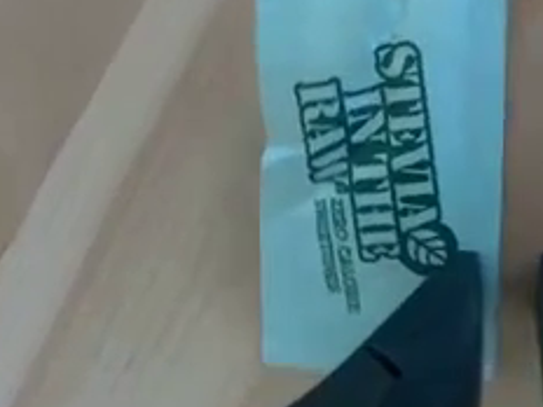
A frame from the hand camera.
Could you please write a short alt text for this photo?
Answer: A pale blue Stevia In The Raw sweetener packet lies on a light brown surface with a dark gripper finger over its lower corner.
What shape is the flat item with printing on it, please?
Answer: It is rectangular, with its long sides running roughly up and down the photo.
What's the depth of the Stevia packet at column 373, row 148 in this frame? Don't use digits.
Answer: ten centimetres
Any idea how far point column 310, row 305 is from point column 120, row 258? Don't use digits.
Answer: three centimetres
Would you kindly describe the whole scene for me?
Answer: A light blue paper packet with dark green lettering and a leaf emblem rests on a tan, wood-like surface. A lighter strip runs diagonally across the left side, and a black gripper finger reaches in from the bottom. The image is slightly blurry.
